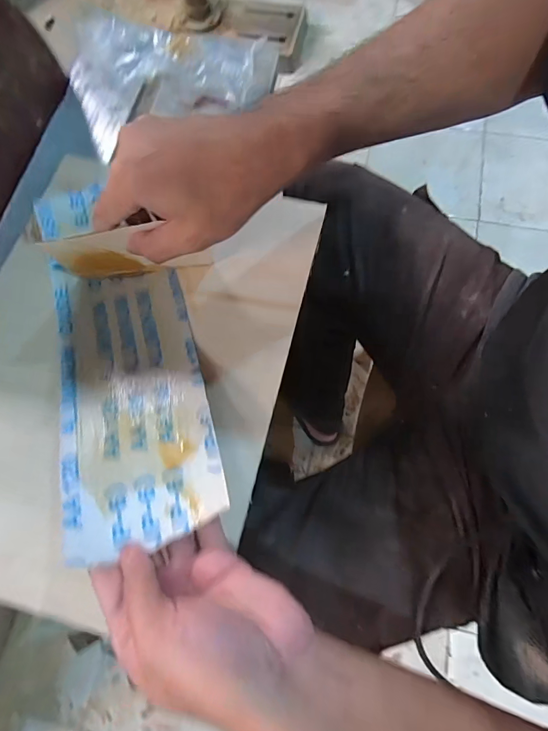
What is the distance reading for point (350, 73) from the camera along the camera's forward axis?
0.214 m

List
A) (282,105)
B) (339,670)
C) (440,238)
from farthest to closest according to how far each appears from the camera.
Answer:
(440,238) → (282,105) → (339,670)

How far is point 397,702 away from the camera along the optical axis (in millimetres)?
186

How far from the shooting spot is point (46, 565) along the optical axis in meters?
0.242

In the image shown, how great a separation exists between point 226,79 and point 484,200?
83.8cm

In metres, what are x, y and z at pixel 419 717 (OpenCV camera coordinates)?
(0.070, 0.170, 0.184)

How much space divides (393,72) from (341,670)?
0.322m

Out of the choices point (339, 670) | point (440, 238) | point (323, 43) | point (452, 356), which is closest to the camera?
point (339, 670)

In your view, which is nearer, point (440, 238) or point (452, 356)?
point (452, 356)

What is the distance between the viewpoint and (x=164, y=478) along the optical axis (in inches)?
9.36

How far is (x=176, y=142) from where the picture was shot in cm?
20.6

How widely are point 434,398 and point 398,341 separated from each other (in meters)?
0.119

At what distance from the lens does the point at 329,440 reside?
2.402ft

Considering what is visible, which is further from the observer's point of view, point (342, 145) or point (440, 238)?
point (440, 238)

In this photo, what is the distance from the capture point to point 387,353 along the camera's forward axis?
49.8cm

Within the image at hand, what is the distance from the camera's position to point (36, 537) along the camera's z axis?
252mm

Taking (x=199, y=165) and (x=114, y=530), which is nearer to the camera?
(x=199, y=165)

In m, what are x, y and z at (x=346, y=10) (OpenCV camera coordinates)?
(0.244, -1.202, 1.288)

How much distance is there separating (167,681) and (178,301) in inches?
9.35

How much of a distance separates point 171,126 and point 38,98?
24.8 centimetres

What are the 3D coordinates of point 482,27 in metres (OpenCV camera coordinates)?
(0.123, -0.199, 0.225)

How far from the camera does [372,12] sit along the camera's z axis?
1211 mm

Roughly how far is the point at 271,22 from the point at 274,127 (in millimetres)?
1272
